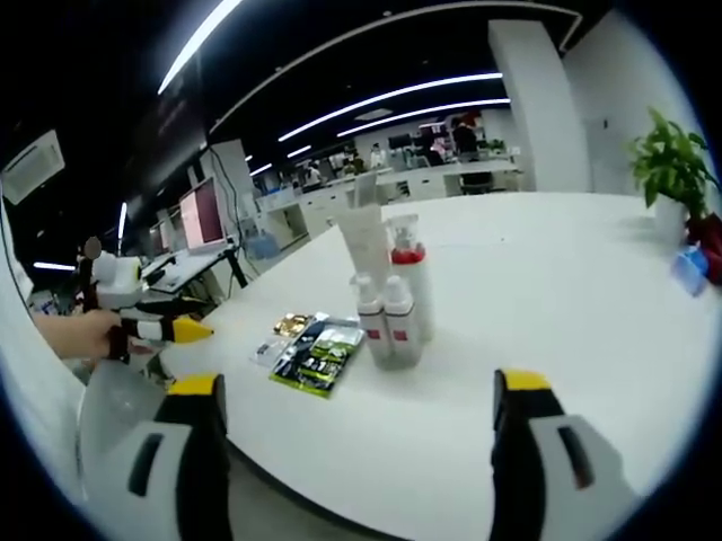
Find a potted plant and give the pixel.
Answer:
(675, 169)

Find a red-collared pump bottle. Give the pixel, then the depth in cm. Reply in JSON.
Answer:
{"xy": [408, 276], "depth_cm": 26.4}

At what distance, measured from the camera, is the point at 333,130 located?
4.988m

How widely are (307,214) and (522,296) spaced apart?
2.991 m

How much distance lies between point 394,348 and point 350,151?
5706 mm

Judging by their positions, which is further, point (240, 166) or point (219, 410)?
point (240, 166)

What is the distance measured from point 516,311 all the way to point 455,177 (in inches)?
108.96

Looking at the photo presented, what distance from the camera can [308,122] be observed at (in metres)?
4.430

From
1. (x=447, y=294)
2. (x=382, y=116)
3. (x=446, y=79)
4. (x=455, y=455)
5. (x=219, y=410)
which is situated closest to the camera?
(x=219, y=410)

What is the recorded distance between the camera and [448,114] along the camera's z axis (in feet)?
14.578

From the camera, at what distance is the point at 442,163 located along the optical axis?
3.559m

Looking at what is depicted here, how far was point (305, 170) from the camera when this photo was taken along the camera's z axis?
4.964m

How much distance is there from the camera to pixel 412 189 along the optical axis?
229.0 centimetres

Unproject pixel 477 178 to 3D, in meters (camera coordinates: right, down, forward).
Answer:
(1.616, -1.237, 2.765)

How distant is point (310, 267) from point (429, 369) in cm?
49.3

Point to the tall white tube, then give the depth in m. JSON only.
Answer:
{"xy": [366, 241], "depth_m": 0.280}

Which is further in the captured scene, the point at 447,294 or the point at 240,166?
the point at 240,166

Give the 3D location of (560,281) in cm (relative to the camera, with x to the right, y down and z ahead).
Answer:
(34.9, 2.1, 30.1)

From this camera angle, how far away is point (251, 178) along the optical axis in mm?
4441

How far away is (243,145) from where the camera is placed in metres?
4.502
